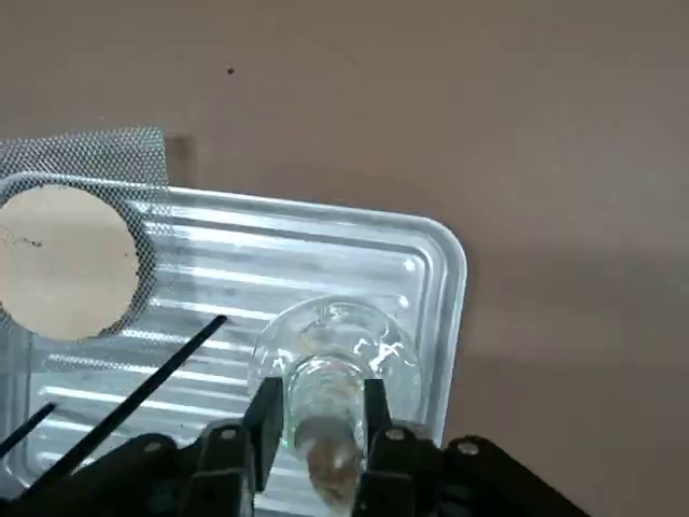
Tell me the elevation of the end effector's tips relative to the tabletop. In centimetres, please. 7.8 centimeters
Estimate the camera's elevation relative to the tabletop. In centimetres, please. 22.7 centimeters
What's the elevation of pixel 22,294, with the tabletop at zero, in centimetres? 1.5 centimeters
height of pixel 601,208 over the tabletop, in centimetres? 0.0 centimeters
